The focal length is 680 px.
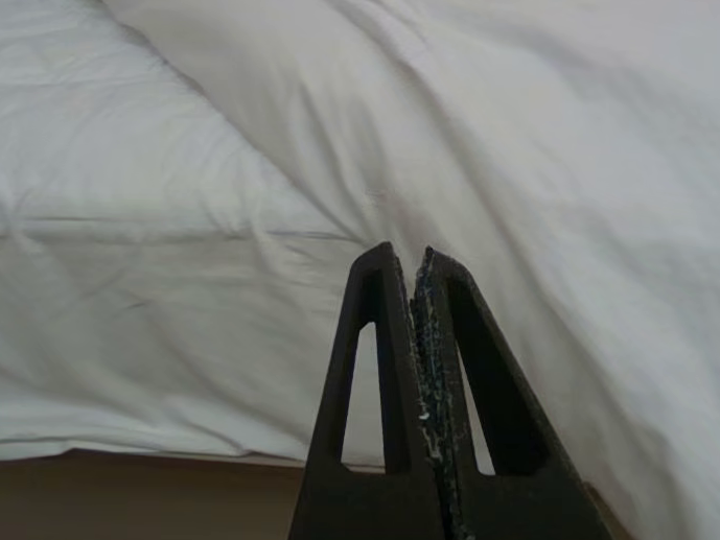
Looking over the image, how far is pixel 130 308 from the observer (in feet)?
1.71

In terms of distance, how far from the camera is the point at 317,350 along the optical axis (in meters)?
0.50

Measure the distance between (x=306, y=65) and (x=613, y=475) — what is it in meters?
0.33

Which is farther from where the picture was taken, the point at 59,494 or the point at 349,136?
the point at 59,494

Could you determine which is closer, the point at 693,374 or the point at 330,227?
the point at 693,374

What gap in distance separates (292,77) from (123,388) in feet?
0.96

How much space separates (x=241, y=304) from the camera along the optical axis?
0.50 m

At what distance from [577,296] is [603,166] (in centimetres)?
7.6

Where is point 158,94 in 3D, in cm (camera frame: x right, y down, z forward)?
(-16.9, -14.7, 57.5)

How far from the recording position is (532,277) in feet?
1.25

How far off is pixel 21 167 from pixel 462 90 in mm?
331

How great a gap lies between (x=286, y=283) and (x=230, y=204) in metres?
0.07

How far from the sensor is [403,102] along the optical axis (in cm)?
43.7

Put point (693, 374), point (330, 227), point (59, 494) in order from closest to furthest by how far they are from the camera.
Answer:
point (693, 374), point (330, 227), point (59, 494)

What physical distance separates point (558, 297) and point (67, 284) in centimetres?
36.6

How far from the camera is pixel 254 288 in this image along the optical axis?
0.49 m

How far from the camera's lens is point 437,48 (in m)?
0.44

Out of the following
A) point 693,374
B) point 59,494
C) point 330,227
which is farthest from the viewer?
point 59,494

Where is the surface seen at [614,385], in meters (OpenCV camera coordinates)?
(0.135, 0.062, 0.355)

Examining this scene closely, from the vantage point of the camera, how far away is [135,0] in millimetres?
689

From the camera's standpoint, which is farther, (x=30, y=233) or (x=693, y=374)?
(x=30, y=233)

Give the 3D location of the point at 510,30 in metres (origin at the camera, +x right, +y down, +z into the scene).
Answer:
(0.098, -0.155, 0.446)

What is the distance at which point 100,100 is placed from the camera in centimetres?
57.2
